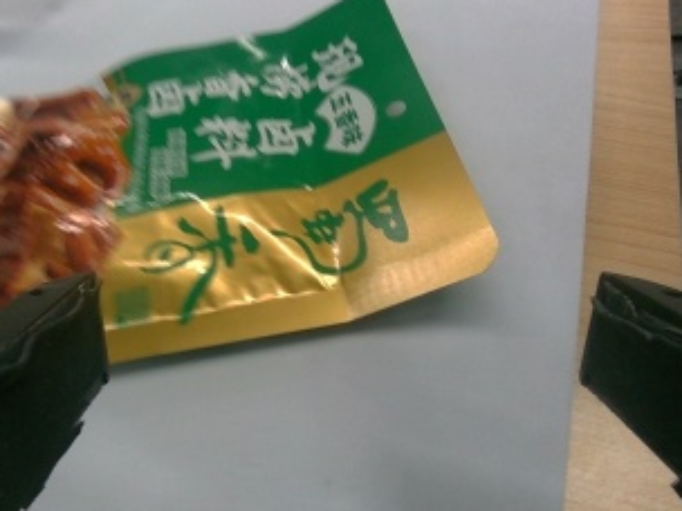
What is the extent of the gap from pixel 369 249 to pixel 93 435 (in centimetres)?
11.4

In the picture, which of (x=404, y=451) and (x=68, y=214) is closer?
(x=404, y=451)

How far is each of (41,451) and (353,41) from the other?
0.702ft

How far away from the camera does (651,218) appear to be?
0.710 feet

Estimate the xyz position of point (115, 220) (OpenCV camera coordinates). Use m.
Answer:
(-0.090, -0.014, 0.187)

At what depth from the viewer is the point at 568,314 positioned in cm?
17.3

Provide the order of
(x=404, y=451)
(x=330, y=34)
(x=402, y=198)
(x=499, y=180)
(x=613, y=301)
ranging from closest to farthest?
(x=613, y=301), (x=404, y=451), (x=402, y=198), (x=499, y=180), (x=330, y=34)

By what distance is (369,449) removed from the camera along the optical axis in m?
0.151

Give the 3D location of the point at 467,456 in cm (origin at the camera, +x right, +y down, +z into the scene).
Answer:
(3.8, 6.0, 14.9)

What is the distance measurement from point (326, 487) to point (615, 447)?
93 mm

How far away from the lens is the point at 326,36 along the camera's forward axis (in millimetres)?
238

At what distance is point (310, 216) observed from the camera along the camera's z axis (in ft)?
0.615

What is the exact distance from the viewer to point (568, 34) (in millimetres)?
259

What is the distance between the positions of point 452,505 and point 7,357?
0.413 ft

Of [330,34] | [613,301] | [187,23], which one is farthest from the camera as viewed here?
[187,23]

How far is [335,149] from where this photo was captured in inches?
7.94

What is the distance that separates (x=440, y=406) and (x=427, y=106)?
114mm

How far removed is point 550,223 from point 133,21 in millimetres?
275

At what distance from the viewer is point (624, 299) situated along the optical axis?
0.273 ft

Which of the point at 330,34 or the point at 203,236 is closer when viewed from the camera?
the point at 203,236

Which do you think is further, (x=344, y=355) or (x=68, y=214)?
(x=68, y=214)

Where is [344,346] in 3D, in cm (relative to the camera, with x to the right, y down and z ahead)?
(0.1, 3.2, 17.0)

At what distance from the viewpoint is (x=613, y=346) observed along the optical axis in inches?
3.30
